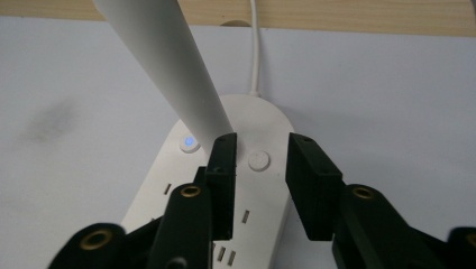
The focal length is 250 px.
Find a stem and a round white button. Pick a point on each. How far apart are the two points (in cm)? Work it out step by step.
Stem: at (168, 62), depth: about 8.4 cm
Round white button: at (258, 160), depth: about 15.8 cm
Difference across the image: about 5.6 cm
Depth difference = 15.8 - 8.4 = 7.4 cm
Distance = sqrt(difference across the image^2 + depth difference^2) = sqrt(5.6^2 + 7.4^2) = 9.3 cm
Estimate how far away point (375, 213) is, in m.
0.06
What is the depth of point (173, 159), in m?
0.17
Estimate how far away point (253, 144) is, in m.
0.17
